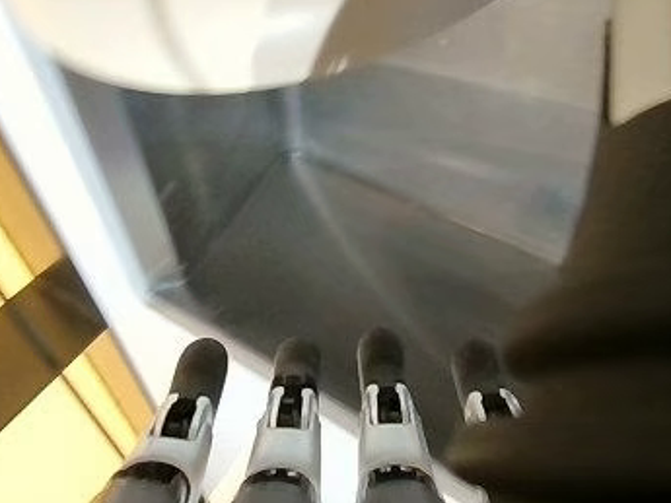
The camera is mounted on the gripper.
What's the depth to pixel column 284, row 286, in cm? 51.7 cm
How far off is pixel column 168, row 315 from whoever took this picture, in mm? 503 mm
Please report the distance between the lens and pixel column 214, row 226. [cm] 55.0 cm
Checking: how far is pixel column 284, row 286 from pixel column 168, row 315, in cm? 10.0 cm
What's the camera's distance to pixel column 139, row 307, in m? 0.504 m
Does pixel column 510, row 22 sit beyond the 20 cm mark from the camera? yes
